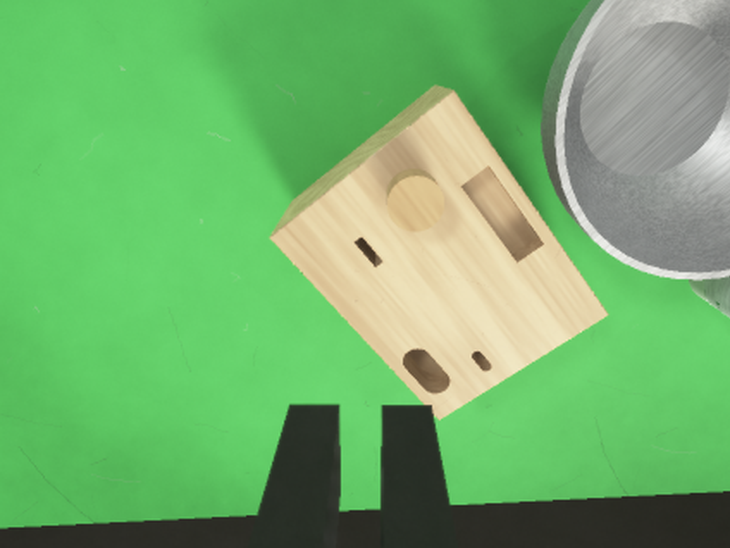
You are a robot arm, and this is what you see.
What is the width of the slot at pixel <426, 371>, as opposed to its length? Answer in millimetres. 14 millimeters
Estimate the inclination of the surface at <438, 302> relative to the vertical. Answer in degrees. 90 degrees
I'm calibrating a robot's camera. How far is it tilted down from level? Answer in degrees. 66 degrees
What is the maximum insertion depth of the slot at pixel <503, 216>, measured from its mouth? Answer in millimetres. 10 millimeters
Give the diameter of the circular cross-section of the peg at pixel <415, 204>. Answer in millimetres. 23 millimeters
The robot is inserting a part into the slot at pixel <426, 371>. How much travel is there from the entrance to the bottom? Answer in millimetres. 18 millimeters
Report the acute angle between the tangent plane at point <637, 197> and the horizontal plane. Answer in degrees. 42 degrees
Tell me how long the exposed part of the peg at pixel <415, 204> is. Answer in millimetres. 15 millimeters
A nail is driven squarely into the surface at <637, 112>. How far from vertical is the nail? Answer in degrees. 0 degrees
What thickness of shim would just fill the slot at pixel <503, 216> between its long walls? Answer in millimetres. 14 millimeters
